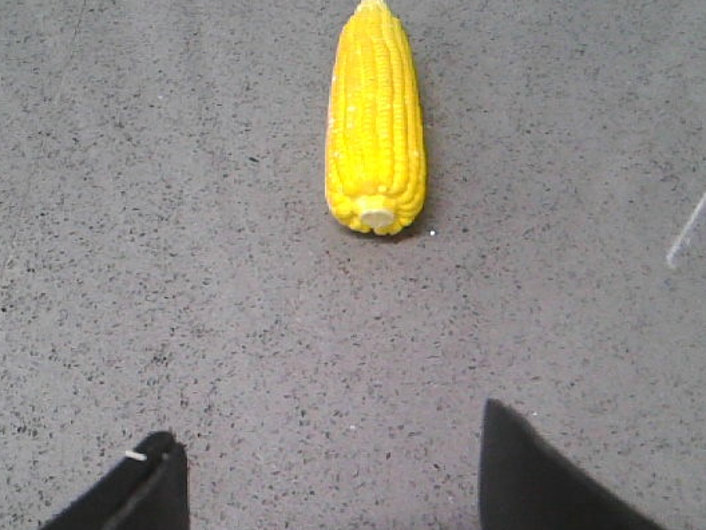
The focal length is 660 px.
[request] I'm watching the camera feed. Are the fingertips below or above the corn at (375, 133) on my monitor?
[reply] below
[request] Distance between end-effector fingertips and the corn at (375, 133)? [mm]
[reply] 239 millimetres
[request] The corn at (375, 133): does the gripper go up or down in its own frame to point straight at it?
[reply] up
